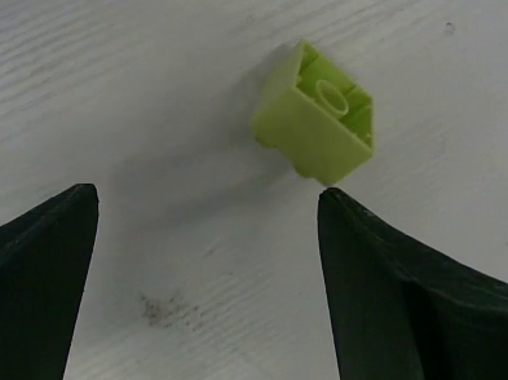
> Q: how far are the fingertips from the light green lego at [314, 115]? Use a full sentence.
Measured from the fingertips, the light green lego at [314, 115] is 41 mm away.
